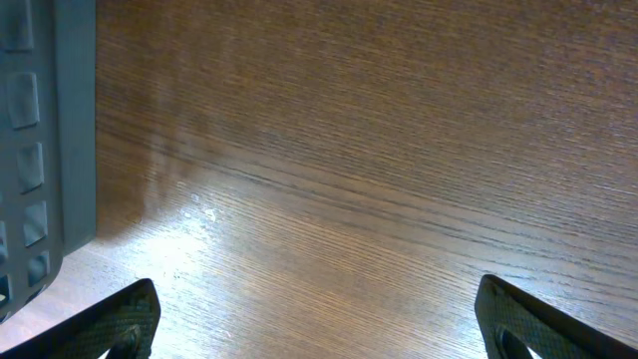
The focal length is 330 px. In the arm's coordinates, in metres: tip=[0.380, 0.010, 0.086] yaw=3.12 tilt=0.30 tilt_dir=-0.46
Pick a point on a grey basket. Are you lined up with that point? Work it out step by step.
Grey basket: at (47, 28)
Spot straight below the gripper: (363, 188)
Error right in the picture ~ -0.151 m
Error up in the picture ~ 0.081 m
Picture right, in the arm's axes = (cos(yaw), sin(yaw)) = (cos(3.12), sin(3.12)) = (-1.000, 0.022)
Picture up, in the arm's axes = (-sin(yaw), cos(yaw)) = (-0.022, -1.000)
Move = error right * picture right + error up * picture up = -0.151 * (-1.000, 0.022) + 0.081 * (-0.022, -1.000) = (0.149, -0.084) m
Target = tip + move = (0.380, 0.010) + (0.149, -0.084) = (0.529, -0.074) m
Distance to move = sqrt(0.149**2 + (-0.084)**2) = 0.171 m
Lined up (within 0.02 m)? 0.171 >= 0.02, so no
